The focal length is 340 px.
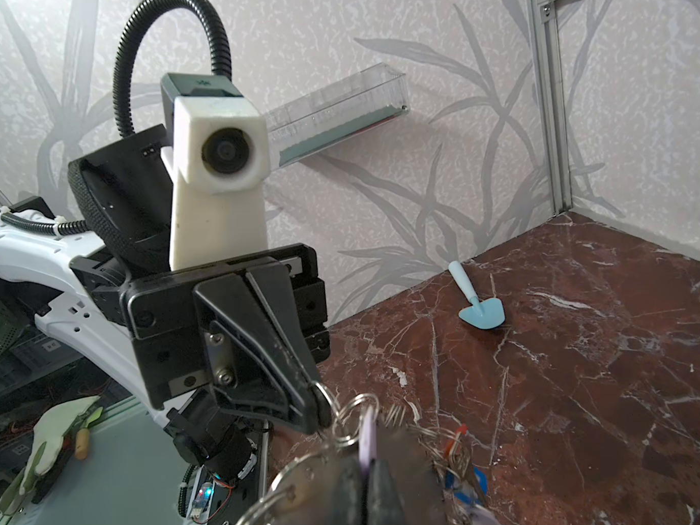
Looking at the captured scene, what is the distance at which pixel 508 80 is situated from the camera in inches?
27.33

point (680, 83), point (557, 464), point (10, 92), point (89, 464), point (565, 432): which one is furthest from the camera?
point (89, 464)

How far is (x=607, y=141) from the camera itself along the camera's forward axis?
2.059 feet

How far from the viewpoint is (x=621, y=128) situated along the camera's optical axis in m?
0.589

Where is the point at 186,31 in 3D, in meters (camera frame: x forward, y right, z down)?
(0.591, -0.267, -0.355)

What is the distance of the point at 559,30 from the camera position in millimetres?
641

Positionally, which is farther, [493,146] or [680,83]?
[493,146]

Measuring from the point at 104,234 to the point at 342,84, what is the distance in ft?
1.648

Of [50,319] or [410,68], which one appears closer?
[50,319]

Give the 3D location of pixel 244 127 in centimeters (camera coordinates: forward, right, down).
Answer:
(14.3, -4.2, -5.1)

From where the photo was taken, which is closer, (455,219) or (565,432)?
(565,432)

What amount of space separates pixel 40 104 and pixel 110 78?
121mm

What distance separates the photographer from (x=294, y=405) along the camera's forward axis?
0.427 feet

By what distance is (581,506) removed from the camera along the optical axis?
0.318 m

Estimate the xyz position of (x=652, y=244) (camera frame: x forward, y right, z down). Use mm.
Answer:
(559, 504, -27)

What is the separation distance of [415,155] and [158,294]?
2.117 ft

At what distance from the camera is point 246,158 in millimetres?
153

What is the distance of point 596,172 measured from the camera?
0.677 m

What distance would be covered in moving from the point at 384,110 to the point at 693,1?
40.7 centimetres

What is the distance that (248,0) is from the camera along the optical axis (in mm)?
588

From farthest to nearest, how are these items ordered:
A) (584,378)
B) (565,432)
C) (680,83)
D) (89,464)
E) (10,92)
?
1. (89,464)
2. (10,92)
3. (680,83)
4. (584,378)
5. (565,432)

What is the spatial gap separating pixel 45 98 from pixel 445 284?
76.7cm

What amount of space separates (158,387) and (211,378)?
26 millimetres
